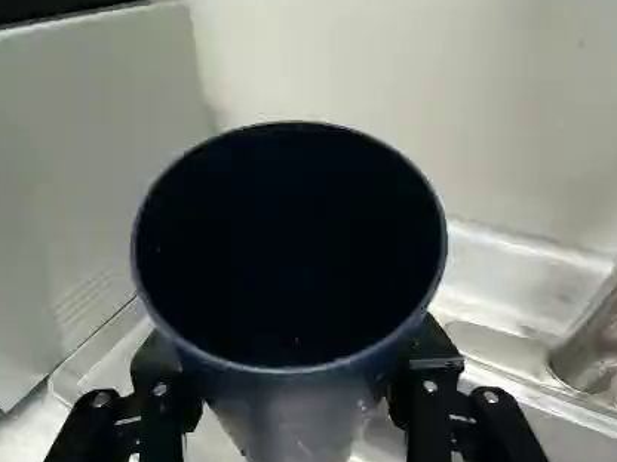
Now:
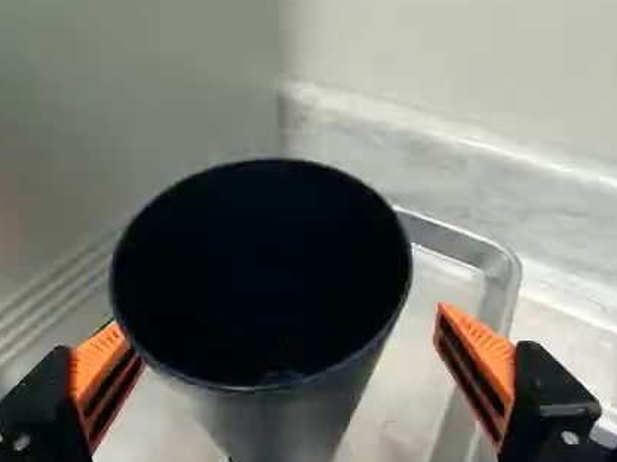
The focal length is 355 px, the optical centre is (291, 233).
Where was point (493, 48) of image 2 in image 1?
hidden
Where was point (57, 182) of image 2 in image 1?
[93, 233]
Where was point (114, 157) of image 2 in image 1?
[120, 219]
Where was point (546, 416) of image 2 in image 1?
on the gripper
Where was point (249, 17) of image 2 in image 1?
[192, 138]
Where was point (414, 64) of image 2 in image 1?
hidden
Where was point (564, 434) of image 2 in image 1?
on the gripper
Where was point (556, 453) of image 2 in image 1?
on the gripper
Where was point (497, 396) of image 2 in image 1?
on the gripper
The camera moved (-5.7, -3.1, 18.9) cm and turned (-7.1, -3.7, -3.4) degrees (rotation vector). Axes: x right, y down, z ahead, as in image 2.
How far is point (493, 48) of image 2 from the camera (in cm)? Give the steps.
Same point in image 1: hidden, so can't triangulate
Estimated depth ≈ 26.6 cm
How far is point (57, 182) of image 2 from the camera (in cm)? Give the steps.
Same point in image 1: (93, 233)
Lens distortion: small
With the camera's turn undone = (93, 233) rotated by (7.1, 3.7, 3.4) degrees = (122, 179)
Shift in x = 122 - 57 = 65 px
Pixels from centre = 122 - 291 = -169 px
Depth = (focal length · move right - pixels from centre · move ahead) / shift = (355 · (-5.7) - (-169) · 18.9) / 65 = (-2023.5 - (-3194.1)) / 65 = 1170.6 / 65 = 18.0 cm
